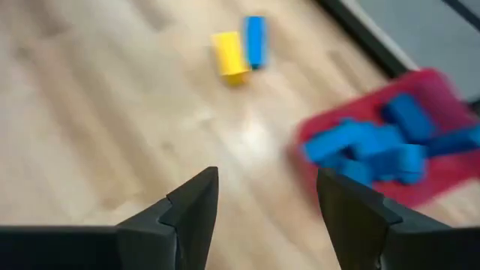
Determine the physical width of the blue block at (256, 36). Best guess: 2.9 cm.
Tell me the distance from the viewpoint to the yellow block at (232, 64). Estimated at 30.9 cm.
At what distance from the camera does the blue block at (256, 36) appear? The blue block at (256, 36) sits about 33.5 cm away.
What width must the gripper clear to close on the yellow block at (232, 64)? Around 3.3 cm, I'd say.
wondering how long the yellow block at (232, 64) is It's 7.0 cm long.
